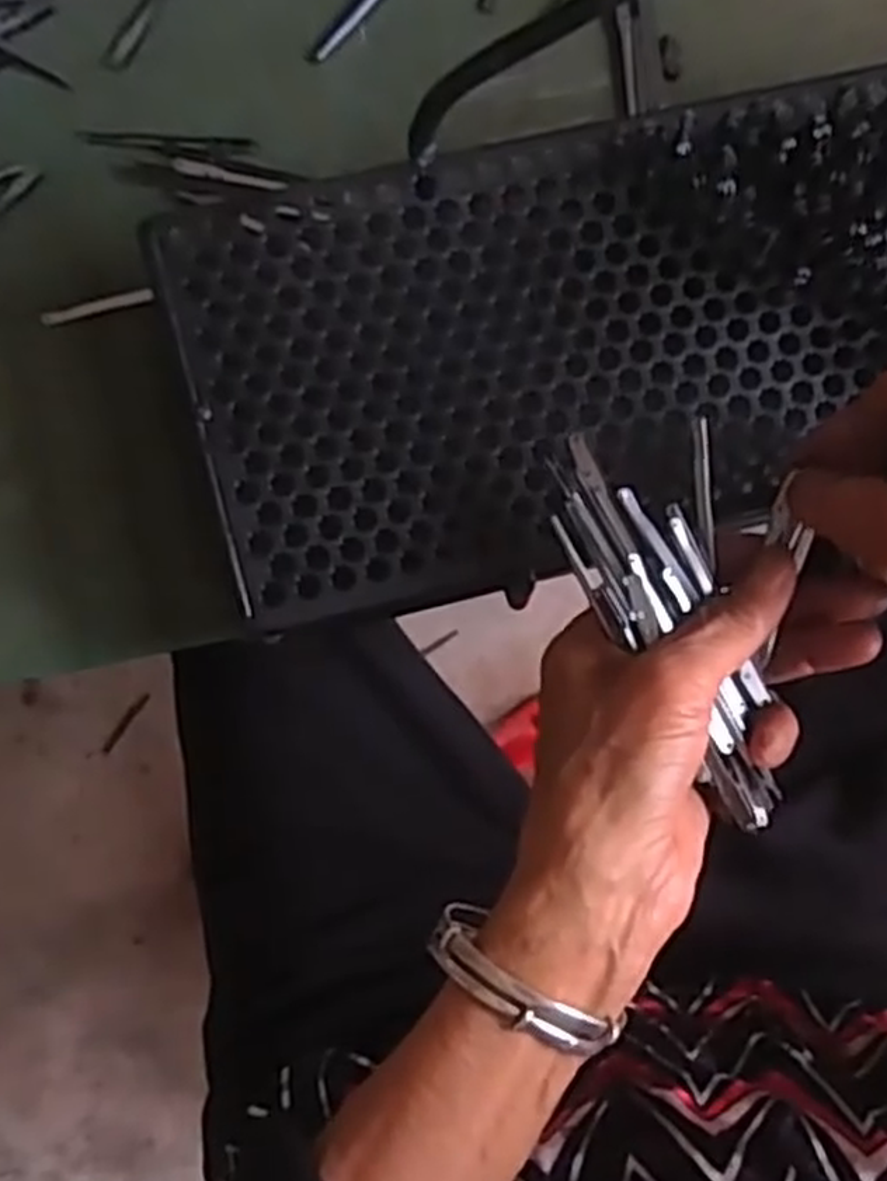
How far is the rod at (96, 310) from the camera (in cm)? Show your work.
Endpoints: (40, 322), (154, 294)
Real size ≈ 4.5 cm
Size in the image = √((154 − 40)² + (322 − 294)²) = 117 px
Focal length ≈ 1030 px
Depth = focal length × real size ÷ size in the image = 1030 × 4.5 ÷ 117 = 39.6 cm
